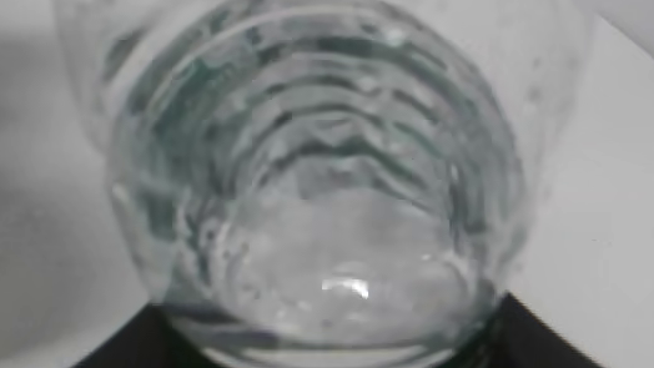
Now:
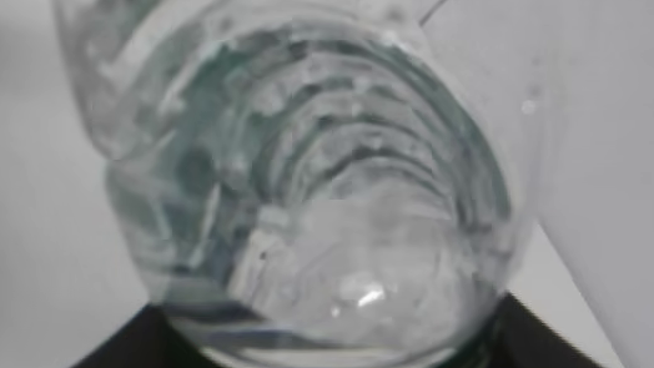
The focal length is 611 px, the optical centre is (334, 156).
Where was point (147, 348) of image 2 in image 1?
on the gripper
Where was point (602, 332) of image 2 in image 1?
out of view
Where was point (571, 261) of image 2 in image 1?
out of view
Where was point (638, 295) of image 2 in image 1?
out of view
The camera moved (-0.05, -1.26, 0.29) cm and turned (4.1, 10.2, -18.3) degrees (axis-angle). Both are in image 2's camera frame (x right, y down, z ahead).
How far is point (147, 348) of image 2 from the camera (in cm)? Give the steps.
Same point in image 1: it moves with the camera, so can't triangulate
Estimated depth ≈ 8.2 cm
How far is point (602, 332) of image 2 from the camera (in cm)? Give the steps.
Same point in image 1: out of view, so can't triangulate
Estimated depth ≈ 40.2 cm
